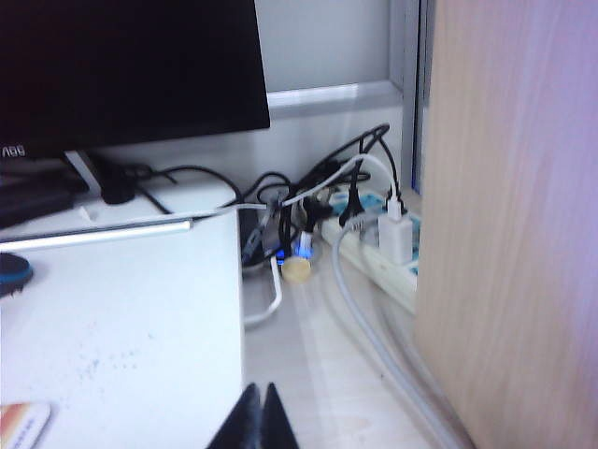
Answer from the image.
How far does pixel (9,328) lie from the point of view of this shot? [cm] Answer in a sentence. Pixel (9,328) appears at a camera distance of 32 centimetres.
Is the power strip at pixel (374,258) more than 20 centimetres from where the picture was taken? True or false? True
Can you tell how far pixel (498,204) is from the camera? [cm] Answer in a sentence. The distance between the lens and pixel (498,204) is 22 centimetres.
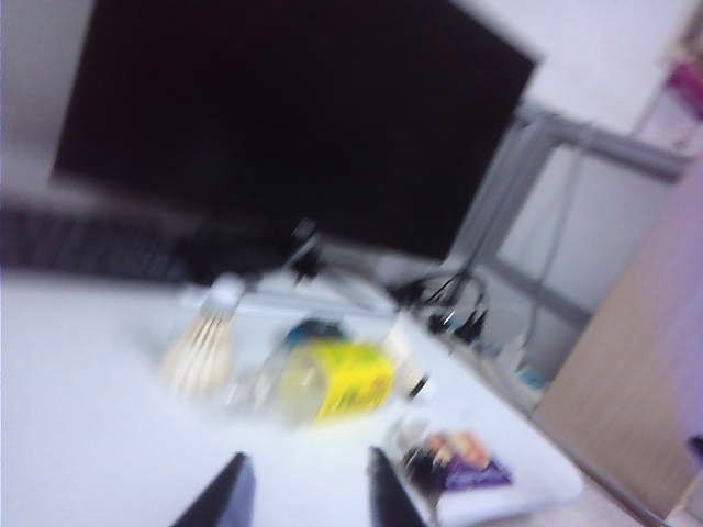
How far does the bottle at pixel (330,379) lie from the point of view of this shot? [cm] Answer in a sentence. The bottle at pixel (330,379) appears at a camera distance of 41 centimetres.
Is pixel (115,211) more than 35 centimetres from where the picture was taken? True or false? True
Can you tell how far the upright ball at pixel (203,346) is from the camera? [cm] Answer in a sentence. The distance between the lens and the upright ball at pixel (203,346) is 41 centimetres.
